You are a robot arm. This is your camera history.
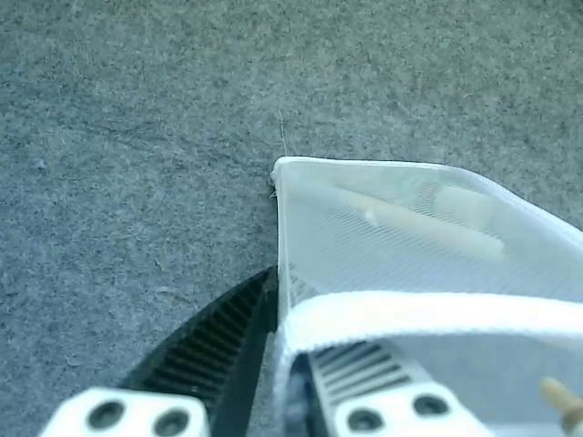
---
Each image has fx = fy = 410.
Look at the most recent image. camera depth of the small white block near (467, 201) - 26.2 cm
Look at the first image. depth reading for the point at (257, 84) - 28.7 cm
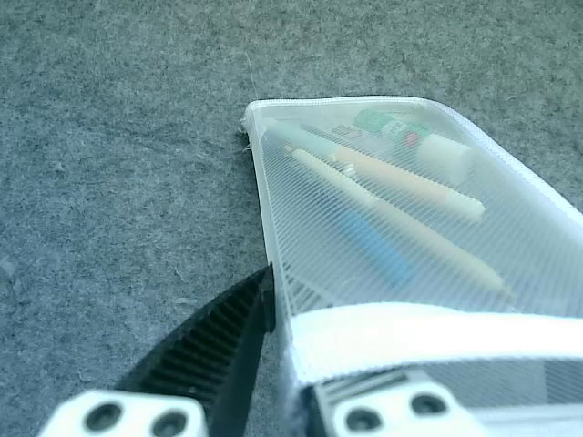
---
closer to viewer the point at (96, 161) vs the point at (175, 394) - The point at (175, 394)
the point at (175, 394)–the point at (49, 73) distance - 25.9 cm
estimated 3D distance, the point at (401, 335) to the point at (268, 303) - 4.3 cm
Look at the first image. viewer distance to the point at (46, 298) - 26.8 cm
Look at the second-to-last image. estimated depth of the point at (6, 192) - 27.1 cm
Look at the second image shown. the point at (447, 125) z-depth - 24.7 cm
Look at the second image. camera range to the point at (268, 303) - 12.2 cm
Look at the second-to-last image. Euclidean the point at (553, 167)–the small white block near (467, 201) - 8.6 cm
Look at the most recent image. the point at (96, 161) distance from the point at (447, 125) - 21.7 cm
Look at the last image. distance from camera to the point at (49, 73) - 26.4 cm
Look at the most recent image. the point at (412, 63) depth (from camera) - 27.2 cm
